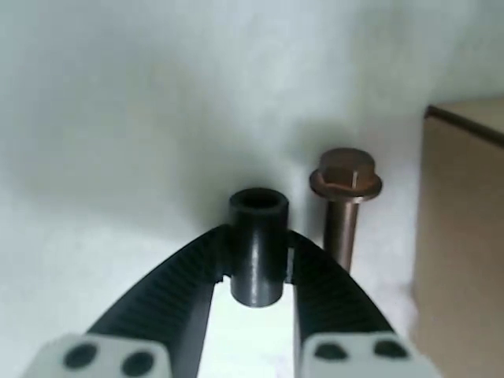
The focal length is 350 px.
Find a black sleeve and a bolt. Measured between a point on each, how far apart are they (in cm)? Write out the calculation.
Black sleeve: pixel (257, 268), depth ≈ 12.3 cm
Bolt: pixel (346, 206), depth ≈ 12.3 cm
Difference across the image ≈ 3.7 cm
Depth difference = 12.3 - 12.3 = 0.0 cm
Straight-line distance = √(difference across the image² + depth difference²) = √(3.7² + 0.0²) = 3.7 cm
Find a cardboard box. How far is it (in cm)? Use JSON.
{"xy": [465, 237], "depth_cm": 11.9}
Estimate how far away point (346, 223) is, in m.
0.126
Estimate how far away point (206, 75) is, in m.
0.117
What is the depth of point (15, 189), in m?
0.135
